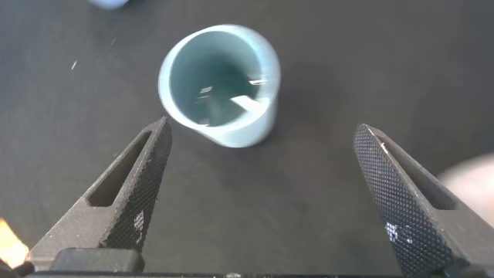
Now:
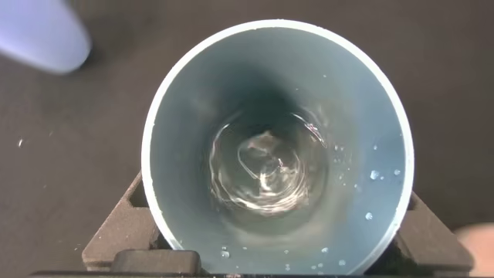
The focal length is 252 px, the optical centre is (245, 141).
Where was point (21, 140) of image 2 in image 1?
[74, 64]
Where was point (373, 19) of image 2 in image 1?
out of view
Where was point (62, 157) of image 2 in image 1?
[106, 80]
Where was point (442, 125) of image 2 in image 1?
[450, 77]
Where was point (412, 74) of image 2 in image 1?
[428, 28]
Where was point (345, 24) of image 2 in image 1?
out of view
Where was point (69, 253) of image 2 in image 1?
[108, 158]
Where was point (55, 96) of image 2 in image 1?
[102, 29]
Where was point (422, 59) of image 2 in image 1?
[441, 14]
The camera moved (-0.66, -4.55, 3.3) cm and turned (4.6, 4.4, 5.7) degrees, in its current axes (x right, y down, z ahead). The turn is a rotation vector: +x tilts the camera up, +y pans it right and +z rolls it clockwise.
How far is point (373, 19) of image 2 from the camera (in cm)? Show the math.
Match in image 1: out of view, so can't triangulate
Depth by eye ≈ 25.0 cm
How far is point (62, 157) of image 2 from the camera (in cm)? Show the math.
Match in image 1: (106, 80)
Lens distortion: small
Without the rotation = (106, 80) rotated by (-4.6, -4.4, -5.7) degrees = (77, 114)
Disparity in y = 114 - 157 = -43 px
Pixels from centre = 114 - 141 = -27 px
Depth = (focal length * move down - pixels from centre * move ahead) / disparity = (252 * (-4.55) - (-27) * 3.3) / (-43) = (-1146.6 - (-89.1)) / (-43) = -1057.5 / (-43) = 24.6 cm
